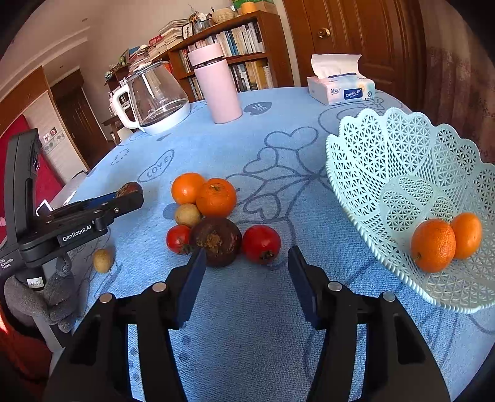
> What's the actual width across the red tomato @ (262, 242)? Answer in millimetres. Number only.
29
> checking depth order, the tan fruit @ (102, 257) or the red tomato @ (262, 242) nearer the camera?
red tomato
